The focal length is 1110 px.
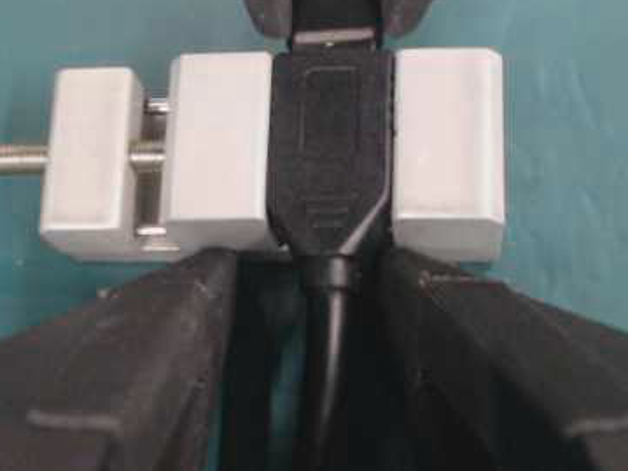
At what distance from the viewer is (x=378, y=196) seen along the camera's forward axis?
0.13 meters

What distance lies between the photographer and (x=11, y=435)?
78mm

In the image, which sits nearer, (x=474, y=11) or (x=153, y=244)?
(x=153, y=244)

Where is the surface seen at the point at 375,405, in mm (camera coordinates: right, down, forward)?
(8, 22, 147)

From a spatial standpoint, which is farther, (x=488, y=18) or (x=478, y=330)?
(x=488, y=18)

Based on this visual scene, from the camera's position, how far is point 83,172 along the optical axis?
0.14 metres

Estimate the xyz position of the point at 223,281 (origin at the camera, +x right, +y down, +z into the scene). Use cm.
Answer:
(-1.1, 0.5, 13.2)

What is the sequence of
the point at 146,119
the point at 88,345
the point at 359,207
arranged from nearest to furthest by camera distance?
1. the point at 88,345
2. the point at 359,207
3. the point at 146,119

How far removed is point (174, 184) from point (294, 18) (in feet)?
0.09

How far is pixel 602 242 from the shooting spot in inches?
6.02

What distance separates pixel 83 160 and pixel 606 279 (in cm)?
7.1

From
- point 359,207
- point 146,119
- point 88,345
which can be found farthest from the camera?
point 146,119

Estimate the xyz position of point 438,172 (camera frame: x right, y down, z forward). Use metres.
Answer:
(0.014, -0.007, 0.130)

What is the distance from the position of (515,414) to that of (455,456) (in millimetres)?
30

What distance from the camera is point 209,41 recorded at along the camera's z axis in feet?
0.56

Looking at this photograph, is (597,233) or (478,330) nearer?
(478,330)

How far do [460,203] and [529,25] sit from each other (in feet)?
0.16

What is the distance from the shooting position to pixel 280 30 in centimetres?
14.2

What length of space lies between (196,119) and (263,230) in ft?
0.05

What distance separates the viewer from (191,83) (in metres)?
0.14

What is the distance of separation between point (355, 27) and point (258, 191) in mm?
27

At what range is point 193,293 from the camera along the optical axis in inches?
4.65

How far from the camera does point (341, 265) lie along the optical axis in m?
0.13
